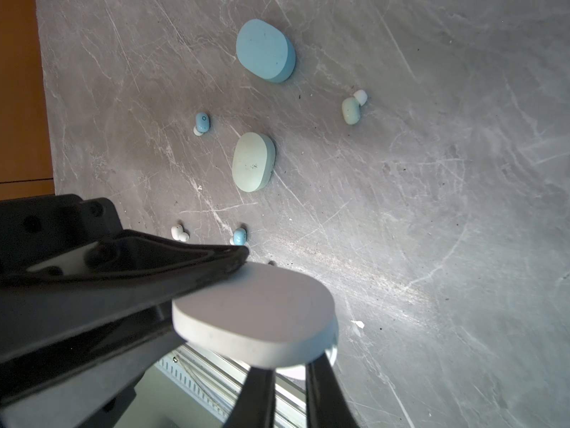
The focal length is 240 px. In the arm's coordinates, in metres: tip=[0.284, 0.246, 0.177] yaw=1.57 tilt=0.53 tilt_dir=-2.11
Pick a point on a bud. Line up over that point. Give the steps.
Bud: at (179, 233)
Where the gripper would land: (362, 230)
Error right in the image ≈ -0.251 m
Error up in the image ≈ -0.034 m
Image right, in the arm's axes = (cos(yaw), sin(yaw)) = (cos(1.57), sin(1.57)) = (0.001, 1.000)
Image up, in the arm's axes = (-sin(yaw), cos(yaw)) = (-1.000, 0.001)
Move = error right × image right + error up × image up = -0.251 × (0.001, 1.000) + (-0.034) × (-1.000, 0.001) = (0.034, -0.251) m
New position = tip + move = (0.284, 0.246) + (0.034, -0.251) = (0.318, -0.005) m
Length of the move = √(0.034² + (-0.251)²) = 0.253 m
Lined up already (within 0.02 m)? 0.253 ≥ 0.02, so no
